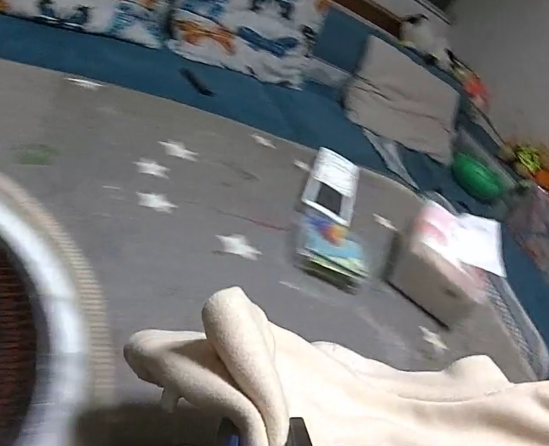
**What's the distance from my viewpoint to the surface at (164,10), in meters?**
~1.717 meters

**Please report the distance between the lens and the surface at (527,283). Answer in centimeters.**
~167.4 centimeters

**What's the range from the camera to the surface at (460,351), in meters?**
~0.437 meters

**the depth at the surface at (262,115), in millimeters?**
~1621 millimeters

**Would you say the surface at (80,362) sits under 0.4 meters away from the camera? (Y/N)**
Y

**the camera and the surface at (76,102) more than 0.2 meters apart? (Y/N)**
Y

